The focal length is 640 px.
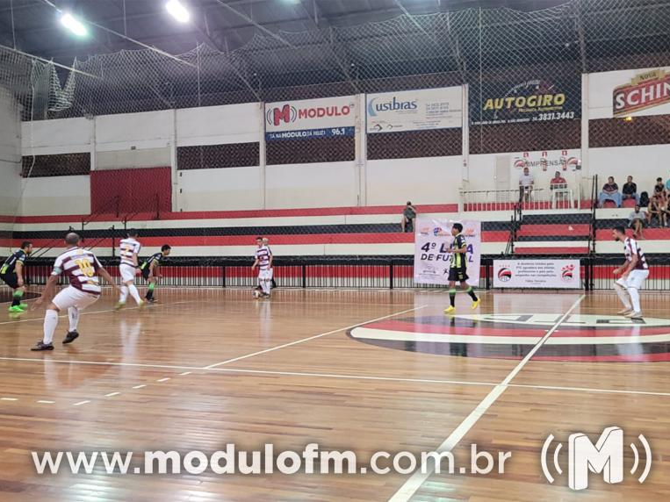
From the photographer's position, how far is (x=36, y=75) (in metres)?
23.2

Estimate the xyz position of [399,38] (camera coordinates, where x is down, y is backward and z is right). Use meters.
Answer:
(-7.76, -23.34, 2.37)

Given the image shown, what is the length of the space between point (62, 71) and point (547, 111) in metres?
17.8

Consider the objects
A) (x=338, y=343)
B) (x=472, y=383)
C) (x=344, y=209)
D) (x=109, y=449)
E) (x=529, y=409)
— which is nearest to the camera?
(x=109, y=449)

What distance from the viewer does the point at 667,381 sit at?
583cm

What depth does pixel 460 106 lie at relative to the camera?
975 inches

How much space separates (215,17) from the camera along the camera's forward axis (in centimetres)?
2313

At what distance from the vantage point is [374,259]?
22310mm

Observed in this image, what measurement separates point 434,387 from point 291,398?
129 cm

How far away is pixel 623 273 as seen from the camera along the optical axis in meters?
11.7

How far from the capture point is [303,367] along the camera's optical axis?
6.79m

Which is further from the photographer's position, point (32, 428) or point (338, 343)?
point (338, 343)

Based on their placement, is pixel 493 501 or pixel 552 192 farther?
pixel 552 192

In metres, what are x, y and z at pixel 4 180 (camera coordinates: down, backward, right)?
(-3.20, -29.05, -14.96)

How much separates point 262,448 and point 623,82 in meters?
23.0

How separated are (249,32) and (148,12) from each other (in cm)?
364

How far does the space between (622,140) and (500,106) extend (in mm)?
4491

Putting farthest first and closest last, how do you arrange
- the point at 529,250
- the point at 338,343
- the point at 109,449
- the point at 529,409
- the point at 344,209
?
1. the point at 344,209
2. the point at 529,250
3. the point at 338,343
4. the point at 529,409
5. the point at 109,449

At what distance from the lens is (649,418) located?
14.9 ft

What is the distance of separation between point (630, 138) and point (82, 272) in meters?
20.5

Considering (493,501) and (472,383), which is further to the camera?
(472,383)

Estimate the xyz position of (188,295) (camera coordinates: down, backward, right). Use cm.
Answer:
(134, -1934, -443)

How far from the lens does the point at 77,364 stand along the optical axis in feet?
23.3
